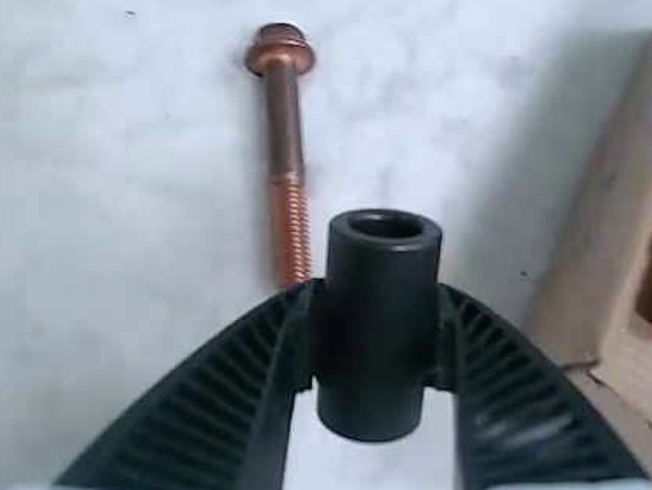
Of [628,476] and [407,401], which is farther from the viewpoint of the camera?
[407,401]

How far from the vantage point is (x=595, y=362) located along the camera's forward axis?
135mm

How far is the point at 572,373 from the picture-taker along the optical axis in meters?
0.14

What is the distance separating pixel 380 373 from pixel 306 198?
7.7cm

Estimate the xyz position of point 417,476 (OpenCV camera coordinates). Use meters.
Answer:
(0.022, 0.055, 0.169)

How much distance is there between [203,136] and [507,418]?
12.6cm

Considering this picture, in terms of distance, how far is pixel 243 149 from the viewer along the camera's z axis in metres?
0.19

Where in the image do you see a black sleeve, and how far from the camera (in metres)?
[380,357], 0.121 metres

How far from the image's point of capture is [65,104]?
0.621ft

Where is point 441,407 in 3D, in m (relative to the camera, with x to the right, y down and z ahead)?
(0.029, 0.040, 0.175)

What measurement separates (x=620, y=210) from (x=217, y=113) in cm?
11.0

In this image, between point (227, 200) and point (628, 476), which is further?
point (227, 200)

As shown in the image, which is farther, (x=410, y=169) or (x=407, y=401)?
(x=410, y=169)

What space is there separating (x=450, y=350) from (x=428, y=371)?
0.035 feet

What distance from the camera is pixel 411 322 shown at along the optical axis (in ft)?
0.39

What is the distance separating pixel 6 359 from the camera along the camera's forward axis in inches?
6.50

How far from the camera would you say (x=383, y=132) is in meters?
0.20

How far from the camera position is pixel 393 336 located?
11.9 cm
